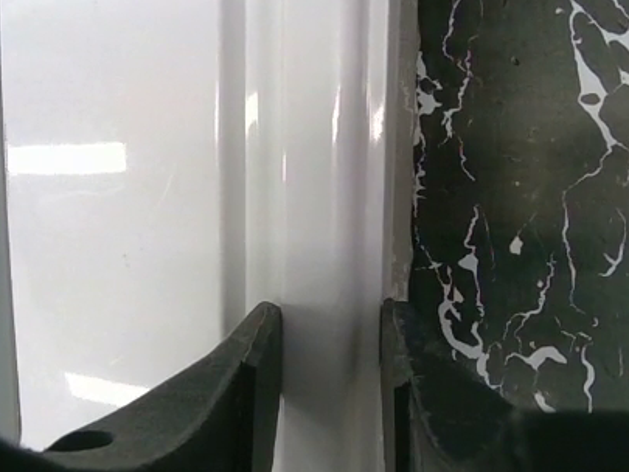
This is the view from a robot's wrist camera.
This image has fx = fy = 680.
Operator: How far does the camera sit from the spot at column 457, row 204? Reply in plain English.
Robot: Around 28 cm.
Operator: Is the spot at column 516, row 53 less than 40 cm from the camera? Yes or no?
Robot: Yes.
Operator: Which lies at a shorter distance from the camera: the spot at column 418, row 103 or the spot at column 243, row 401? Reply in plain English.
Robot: The spot at column 243, row 401, by the look of it.
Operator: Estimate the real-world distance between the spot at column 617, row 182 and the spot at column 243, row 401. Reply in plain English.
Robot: Roughly 21 cm.
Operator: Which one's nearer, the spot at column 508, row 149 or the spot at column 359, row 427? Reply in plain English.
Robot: I'd say the spot at column 359, row 427.
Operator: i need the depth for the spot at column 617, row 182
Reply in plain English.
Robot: 26 cm.
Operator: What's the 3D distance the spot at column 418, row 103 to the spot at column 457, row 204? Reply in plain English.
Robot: 5 cm
